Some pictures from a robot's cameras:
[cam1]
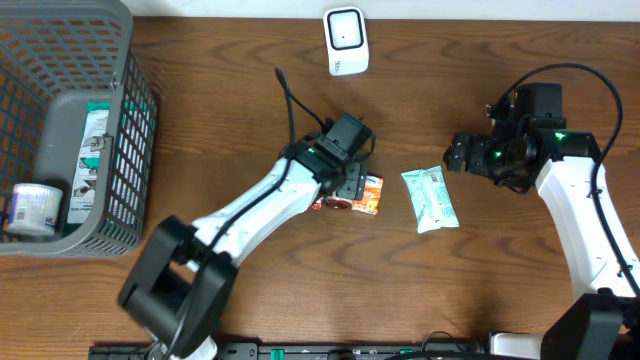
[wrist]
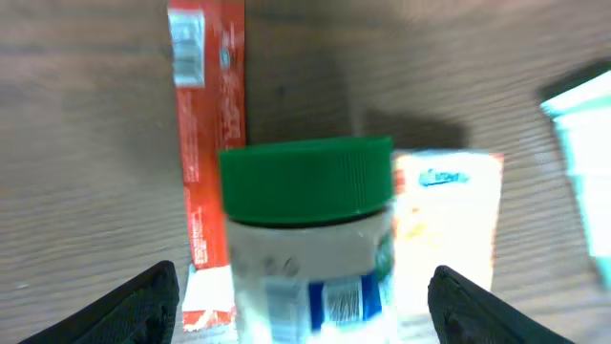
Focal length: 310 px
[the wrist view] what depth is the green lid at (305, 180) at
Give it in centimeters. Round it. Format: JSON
{"result_cm": 9}

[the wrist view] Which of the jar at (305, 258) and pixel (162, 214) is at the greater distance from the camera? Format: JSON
{"result": "pixel (162, 214)"}

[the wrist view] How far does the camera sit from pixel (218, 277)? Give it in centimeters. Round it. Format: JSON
{"result_cm": 15}

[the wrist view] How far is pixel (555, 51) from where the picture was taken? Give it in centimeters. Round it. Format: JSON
{"result_cm": 16}

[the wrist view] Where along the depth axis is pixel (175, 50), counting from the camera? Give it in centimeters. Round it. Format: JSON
{"result_cm": 13}

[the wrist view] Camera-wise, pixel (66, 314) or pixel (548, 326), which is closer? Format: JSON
{"result": "pixel (66, 314)"}

